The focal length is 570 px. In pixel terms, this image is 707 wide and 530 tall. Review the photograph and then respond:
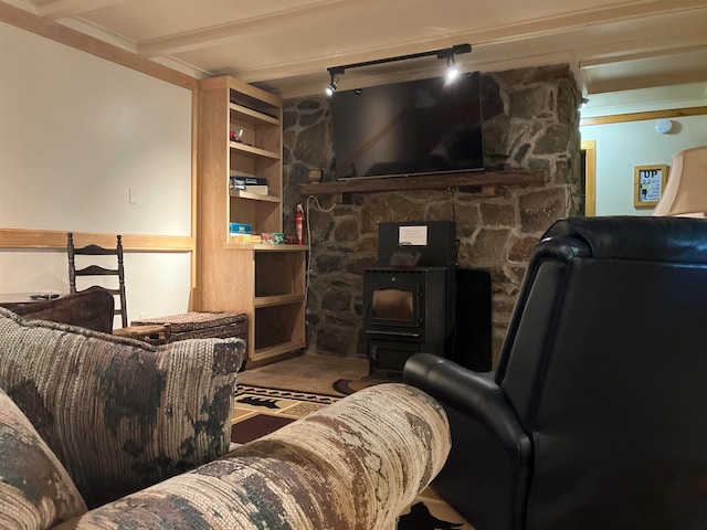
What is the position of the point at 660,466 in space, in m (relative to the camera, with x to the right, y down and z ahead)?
(0.74, 0.49, 1.38)

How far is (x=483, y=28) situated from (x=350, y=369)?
259 cm

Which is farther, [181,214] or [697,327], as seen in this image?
[181,214]

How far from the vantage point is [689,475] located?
1382 millimetres

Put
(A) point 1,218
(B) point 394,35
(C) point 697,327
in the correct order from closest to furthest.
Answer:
1. (C) point 697,327
2. (A) point 1,218
3. (B) point 394,35

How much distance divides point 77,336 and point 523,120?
13.0 ft

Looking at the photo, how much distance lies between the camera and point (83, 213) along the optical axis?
3588 mm

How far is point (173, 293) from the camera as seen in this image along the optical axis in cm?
430

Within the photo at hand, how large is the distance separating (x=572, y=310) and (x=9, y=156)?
312cm

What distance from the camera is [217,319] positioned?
3936 millimetres

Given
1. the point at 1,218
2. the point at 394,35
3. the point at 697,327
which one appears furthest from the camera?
the point at 394,35

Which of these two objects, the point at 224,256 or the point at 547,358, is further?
the point at 224,256

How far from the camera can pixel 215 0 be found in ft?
10.7

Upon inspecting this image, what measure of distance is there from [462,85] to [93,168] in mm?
2586

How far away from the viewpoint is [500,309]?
4.27 meters

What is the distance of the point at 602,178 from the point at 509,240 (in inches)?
80.6

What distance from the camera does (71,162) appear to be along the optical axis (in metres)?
3.50

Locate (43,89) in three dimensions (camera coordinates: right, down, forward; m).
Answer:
(-1.82, -1.03, 3.33)

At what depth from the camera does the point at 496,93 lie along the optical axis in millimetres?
4277

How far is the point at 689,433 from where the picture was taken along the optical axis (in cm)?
134

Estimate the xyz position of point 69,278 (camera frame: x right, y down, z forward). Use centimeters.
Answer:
(-172, 8, 345)

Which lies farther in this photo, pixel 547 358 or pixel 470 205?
pixel 470 205

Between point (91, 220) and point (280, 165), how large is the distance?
185cm
